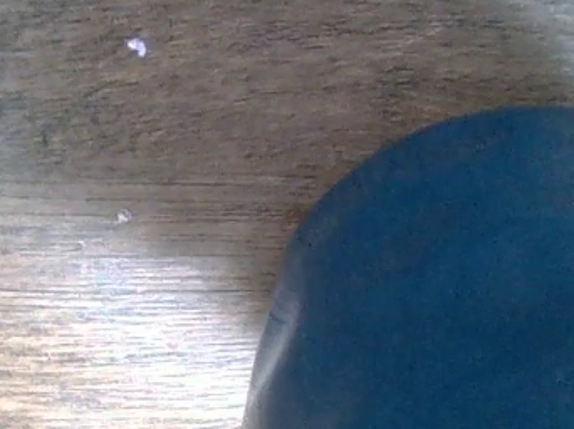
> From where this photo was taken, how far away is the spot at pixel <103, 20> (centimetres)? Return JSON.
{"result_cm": 9.7}
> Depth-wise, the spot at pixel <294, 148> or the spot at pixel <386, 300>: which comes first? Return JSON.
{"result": "spot at pixel <386, 300>"}
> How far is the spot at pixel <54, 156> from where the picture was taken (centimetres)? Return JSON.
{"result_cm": 10.6}
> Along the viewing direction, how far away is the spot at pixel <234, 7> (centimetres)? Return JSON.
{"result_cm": 10.1}
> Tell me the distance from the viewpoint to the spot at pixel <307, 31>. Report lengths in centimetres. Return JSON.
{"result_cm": 10.5}
